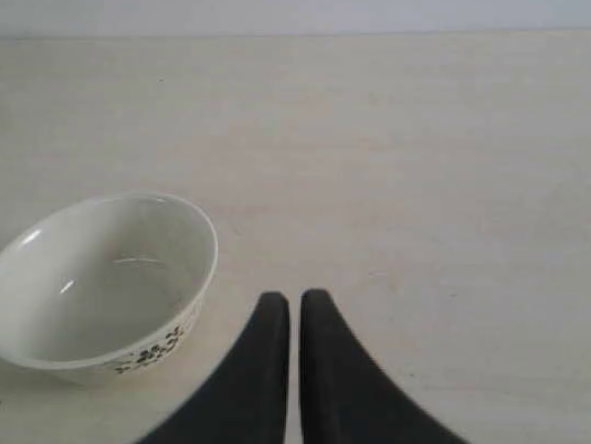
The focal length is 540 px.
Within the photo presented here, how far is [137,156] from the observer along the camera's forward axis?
48.3 cm

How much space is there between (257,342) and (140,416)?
0.23 metres

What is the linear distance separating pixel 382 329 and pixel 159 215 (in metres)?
0.16

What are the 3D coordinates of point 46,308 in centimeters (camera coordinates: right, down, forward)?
(-15.2, 5.3, 34.1)

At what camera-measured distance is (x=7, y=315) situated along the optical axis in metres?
0.30

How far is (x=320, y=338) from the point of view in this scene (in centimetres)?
9.5

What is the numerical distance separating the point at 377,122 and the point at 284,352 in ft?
1.40

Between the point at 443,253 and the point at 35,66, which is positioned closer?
the point at 443,253

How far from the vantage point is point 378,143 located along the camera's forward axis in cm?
46.9

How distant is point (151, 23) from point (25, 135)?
23.2 cm

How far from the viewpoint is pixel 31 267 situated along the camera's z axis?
1.083 ft

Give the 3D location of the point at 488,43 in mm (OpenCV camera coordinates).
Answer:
(215, -199, 597)

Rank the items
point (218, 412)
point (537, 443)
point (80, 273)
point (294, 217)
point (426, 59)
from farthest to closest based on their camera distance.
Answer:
1. point (426, 59)
2. point (294, 217)
3. point (80, 273)
4. point (537, 443)
5. point (218, 412)

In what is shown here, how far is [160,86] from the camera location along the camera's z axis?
22.90 inches

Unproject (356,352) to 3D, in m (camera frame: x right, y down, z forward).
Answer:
(0.010, 0.021, 0.091)

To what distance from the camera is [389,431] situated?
0.228ft

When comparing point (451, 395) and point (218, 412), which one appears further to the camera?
point (451, 395)

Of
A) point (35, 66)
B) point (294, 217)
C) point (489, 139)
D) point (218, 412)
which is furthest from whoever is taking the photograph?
point (35, 66)

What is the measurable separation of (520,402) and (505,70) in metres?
0.37

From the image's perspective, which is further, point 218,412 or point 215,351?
point 215,351

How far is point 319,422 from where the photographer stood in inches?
2.96

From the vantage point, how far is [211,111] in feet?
1.75

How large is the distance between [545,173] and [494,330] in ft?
0.53
